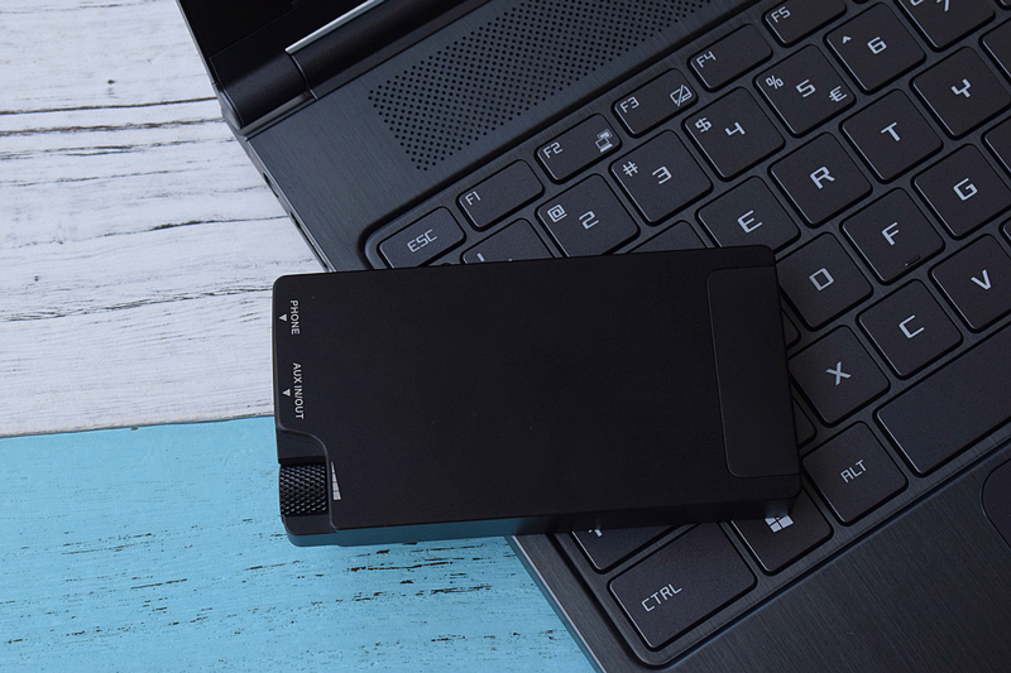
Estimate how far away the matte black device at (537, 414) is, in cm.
47.2
